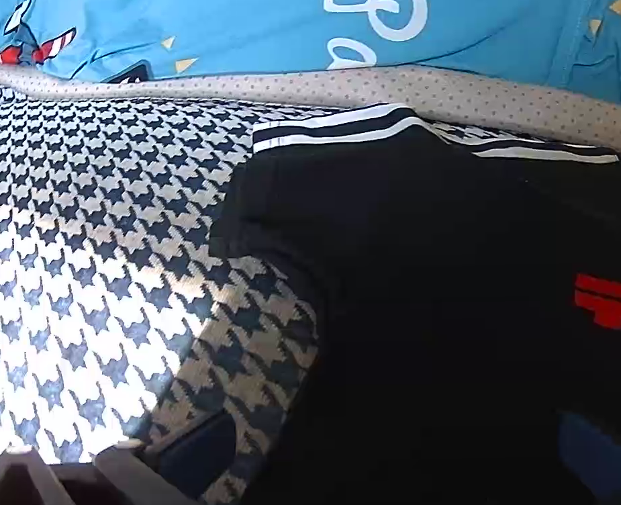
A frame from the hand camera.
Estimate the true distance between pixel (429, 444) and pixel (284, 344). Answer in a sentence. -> The estimated distance from pixel (284, 344) to pixel (429, 444) is 7.6 cm.
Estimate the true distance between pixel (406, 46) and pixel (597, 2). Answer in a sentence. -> The estimated distance from pixel (597, 2) to pixel (406, 46) is 15.5 cm.
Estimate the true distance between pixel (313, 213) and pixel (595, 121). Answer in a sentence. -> The estimated distance from pixel (595, 121) to pixel (313, 213) is 22.6 cm.
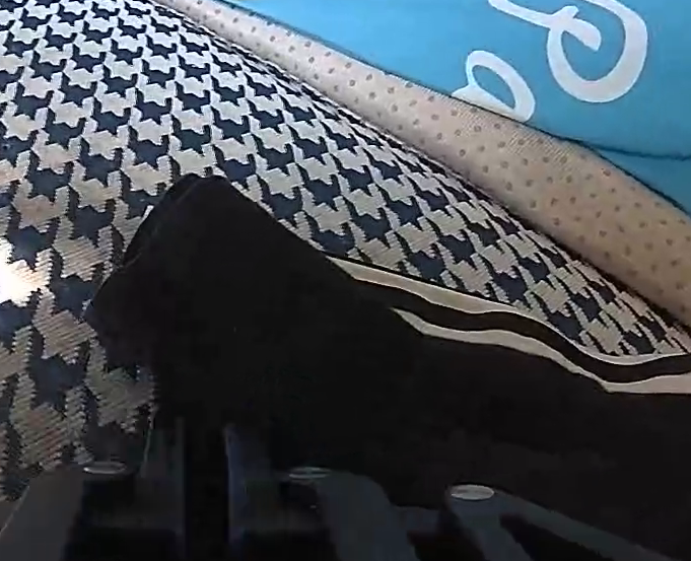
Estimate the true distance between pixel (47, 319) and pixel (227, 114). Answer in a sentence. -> The estimated distance from pixel (227, 114) to pixel (47, 319) is 14.6 cm.
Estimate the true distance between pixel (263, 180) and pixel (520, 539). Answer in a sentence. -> The estimated distance from pixel (520, 539) to pixel (263, 180) is 20.5 cm.
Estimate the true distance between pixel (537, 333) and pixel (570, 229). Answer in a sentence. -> The estimated distance from pixel (570, 229) to pixel (537, 333) is 9.5 cm.
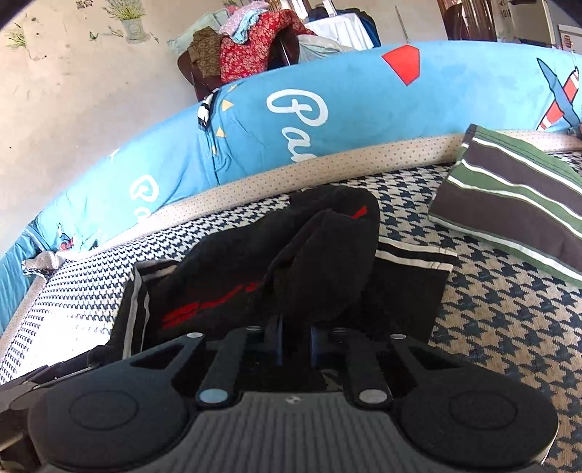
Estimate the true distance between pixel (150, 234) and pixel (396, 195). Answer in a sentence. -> The estimated distance from pixel (396, 195) to pixel (150, 234) is 43.0 cm.
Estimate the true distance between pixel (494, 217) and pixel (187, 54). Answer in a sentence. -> The estimated distance from pixel (187, 54) to pixel (494, 217) is 147.3 cm.
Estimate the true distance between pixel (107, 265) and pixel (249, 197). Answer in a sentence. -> The estimated distance from pixel (249, 197) to pixel (107, 265) is 32.4 cm.
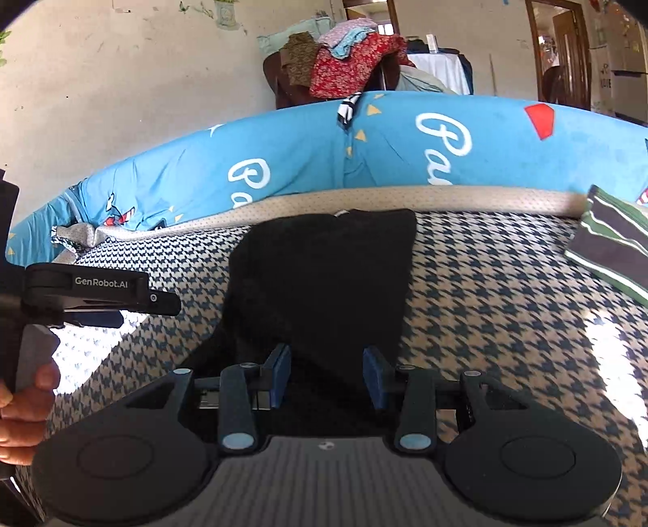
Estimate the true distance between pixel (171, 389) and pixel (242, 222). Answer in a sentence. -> The estimated distance from pixel (242, 222) to pixel (171, 389) is 42.9 cm.
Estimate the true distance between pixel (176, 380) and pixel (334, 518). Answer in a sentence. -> The estimated distance from pixel (334, 518) to pixel (176, 380) is 6.5 cm.
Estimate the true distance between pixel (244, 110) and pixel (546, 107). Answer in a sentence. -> The estimated distance from pixel (546, 107) to pixel (244, 110) is 128.9 cm.
